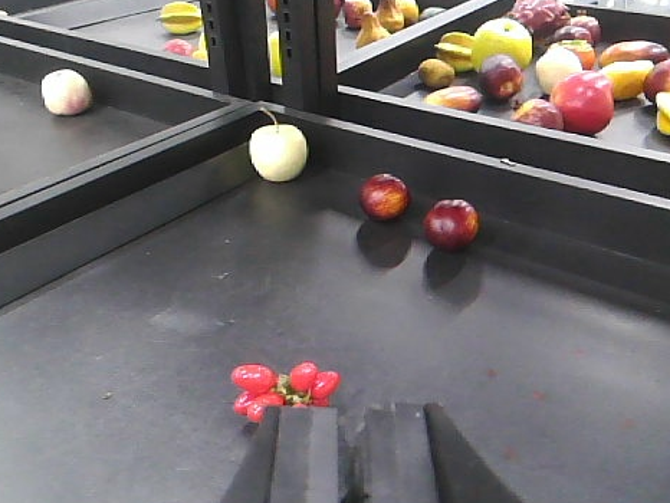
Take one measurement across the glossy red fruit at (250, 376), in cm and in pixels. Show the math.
Real size ≈ 3.7 cm
Edge pixels: (233, 371), (274, 384)
Size in the image = sqrt((274 - 233)^2 + (384 - 371)^2) = 43 px
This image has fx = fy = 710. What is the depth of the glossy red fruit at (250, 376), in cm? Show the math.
Distance from the camera = focal length * real size / size in the image = 710 * 3.7 / 43 = 61.1 cm
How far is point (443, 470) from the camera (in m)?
0.10
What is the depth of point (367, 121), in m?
1.09
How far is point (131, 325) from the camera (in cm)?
72.4
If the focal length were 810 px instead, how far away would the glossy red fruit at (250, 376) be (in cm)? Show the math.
Distance from the camera = focal length * real size / size in the image = 810 * 3.7 / 43 = 69.7 cm
